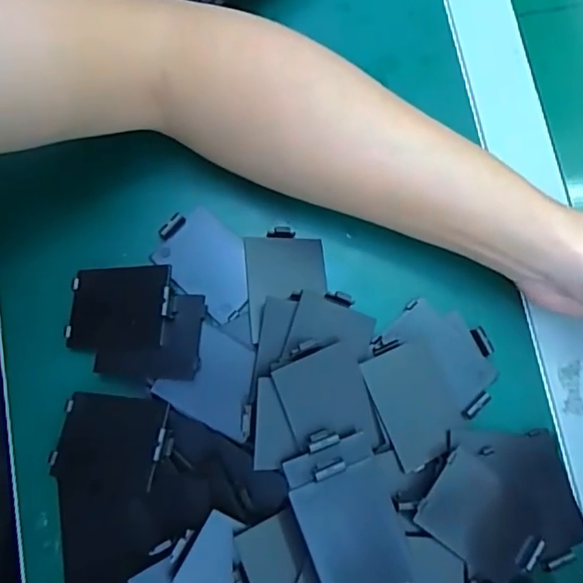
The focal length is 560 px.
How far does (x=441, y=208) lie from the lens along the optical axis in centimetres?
27.6

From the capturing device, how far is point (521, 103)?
0.403m

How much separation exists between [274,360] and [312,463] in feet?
0.178

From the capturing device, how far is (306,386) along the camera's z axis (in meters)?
0.283

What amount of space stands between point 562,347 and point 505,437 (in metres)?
0.062

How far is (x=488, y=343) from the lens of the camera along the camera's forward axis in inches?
12.13

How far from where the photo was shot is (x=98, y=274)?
1.045 ft

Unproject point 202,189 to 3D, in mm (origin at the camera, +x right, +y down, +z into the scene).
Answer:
(-52, -60, 328)

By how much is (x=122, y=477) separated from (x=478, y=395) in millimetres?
193

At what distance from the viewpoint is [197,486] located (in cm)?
27.8

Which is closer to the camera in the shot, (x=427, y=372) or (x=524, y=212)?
(x=524, y=212)

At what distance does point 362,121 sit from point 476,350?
0.141 metres

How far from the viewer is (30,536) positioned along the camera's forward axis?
298mm

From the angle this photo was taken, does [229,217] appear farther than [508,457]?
Yes

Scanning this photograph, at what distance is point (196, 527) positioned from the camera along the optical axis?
0.271m

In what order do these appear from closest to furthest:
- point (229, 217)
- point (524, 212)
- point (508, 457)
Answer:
point (524, 212) < point (508, 457) < point (229, 217)

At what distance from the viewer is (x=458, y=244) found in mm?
290

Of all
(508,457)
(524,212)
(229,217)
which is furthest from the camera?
(229,217)

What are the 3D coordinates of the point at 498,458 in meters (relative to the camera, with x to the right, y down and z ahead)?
(0.110, 0.089, 0.295)

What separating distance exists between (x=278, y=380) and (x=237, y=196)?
0.115 metres

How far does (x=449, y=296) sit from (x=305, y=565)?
16.1 cm

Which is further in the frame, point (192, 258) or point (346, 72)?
point (192, 258)

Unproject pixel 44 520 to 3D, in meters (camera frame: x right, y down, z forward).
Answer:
(-0.134, 0.124, 0.302)
